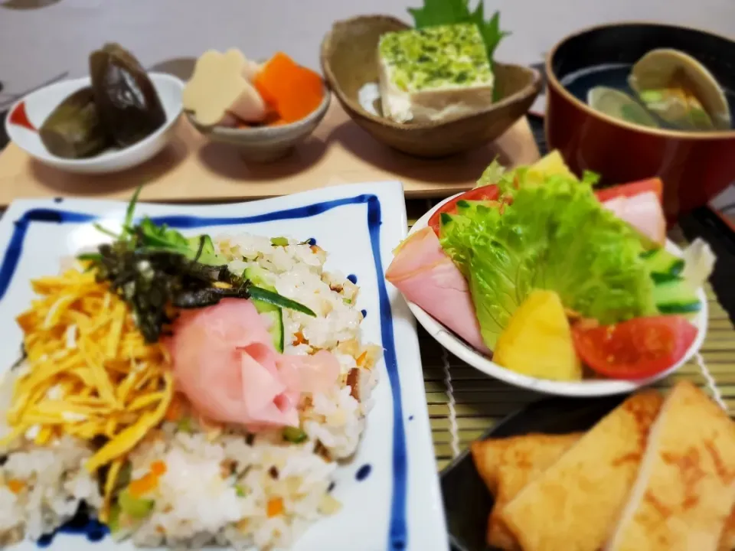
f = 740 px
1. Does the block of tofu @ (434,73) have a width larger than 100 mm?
no
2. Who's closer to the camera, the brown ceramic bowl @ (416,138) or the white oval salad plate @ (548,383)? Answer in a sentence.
Checking the brown ceramic bowl @ (416,138) against the white oval salad plate @ (548,383), the one with less depth is the white oval salad plate.
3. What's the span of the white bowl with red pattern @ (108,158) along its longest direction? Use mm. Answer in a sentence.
The estimated length of the white bowl with red pattern @ (108,158) is 97 mm.
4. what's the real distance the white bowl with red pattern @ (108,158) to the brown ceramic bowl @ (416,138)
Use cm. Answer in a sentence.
Taking depth into account, the white bowl with red pattern @ (108,158) and the brown ceramic bowl @ (416,138) are 16.4 cm apart.
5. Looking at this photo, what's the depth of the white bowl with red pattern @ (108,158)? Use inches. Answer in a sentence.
From where the picture was taken, the white bowl with red pattern @ (108,158) is about 15.5 in away.
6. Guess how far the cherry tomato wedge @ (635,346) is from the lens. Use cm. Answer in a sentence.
The camera is separated from the cherry tomato wedge @ (635,346) by 27.6 cm.
